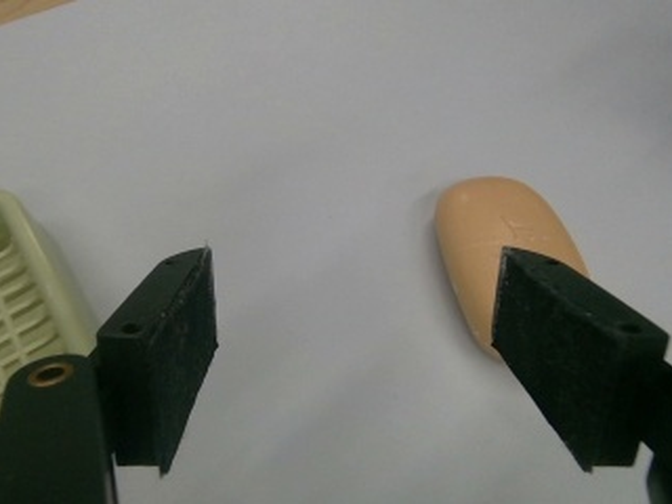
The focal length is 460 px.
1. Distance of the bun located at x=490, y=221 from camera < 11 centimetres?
nope
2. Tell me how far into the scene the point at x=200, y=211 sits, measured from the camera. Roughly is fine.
~22 centimetres
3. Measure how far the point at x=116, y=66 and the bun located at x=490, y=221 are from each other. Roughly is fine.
~24 centimetres
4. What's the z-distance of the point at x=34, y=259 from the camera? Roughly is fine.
~16 centimetres
